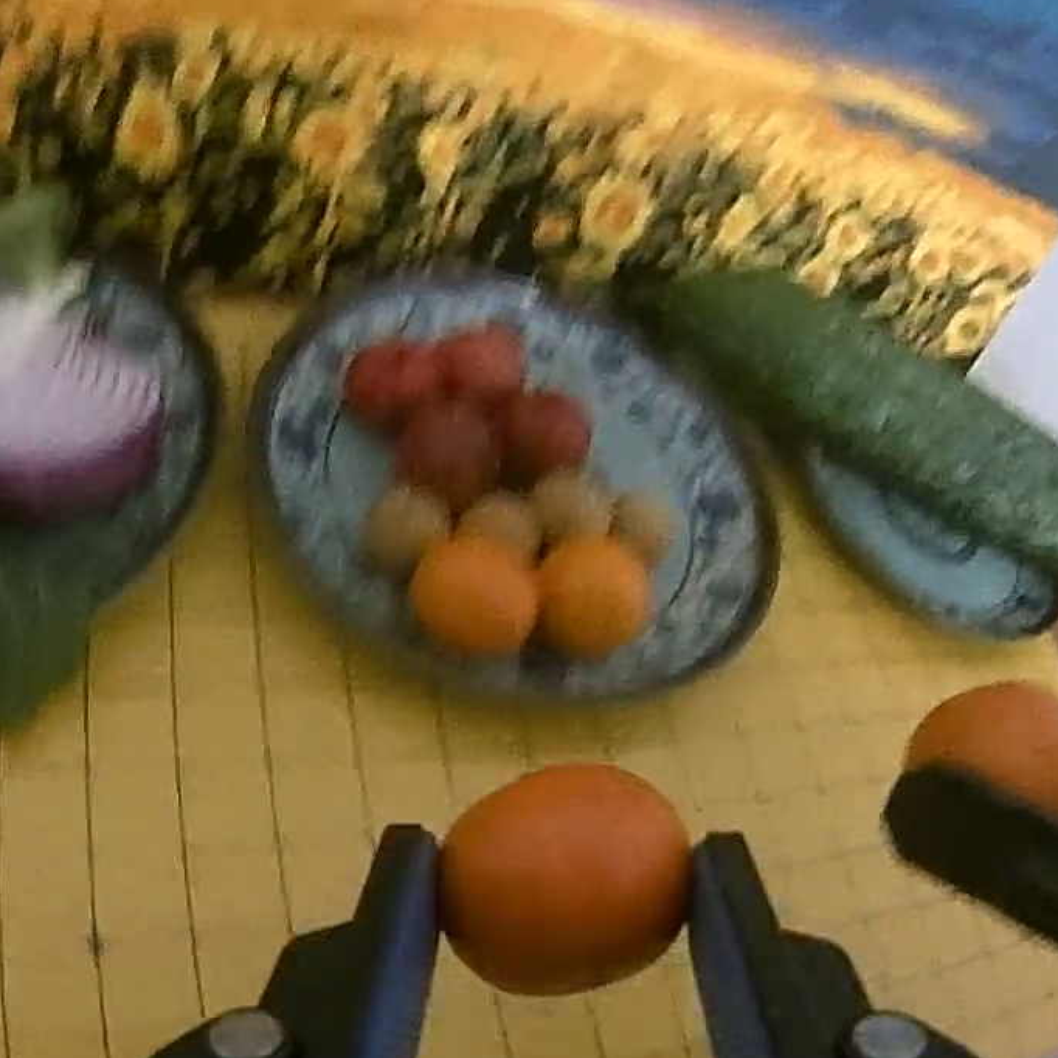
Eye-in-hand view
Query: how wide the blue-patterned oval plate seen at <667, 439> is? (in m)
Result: 0.175
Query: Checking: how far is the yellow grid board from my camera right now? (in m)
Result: 0.191
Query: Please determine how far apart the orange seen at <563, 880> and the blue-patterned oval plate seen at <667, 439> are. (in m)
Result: 0.255
